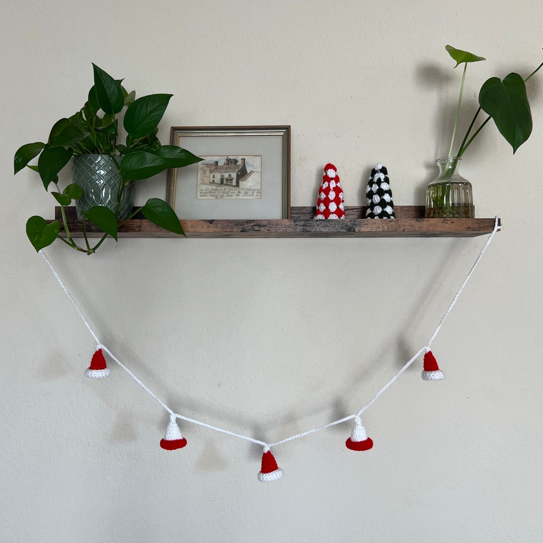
Q1. Can I get the width of the textured ceramic pot at 100,185? Round it. Don't use digits.
A1. eleven centimetres

Q2. how long the red hat with white pom at 269,468 in real life
Round it. Don't use digits.
A2. seven centimetres

Q3. What gripper opening do I need for the clear glass jar at 449,192? Round it. Don't use digits.
A3. nine centimetres

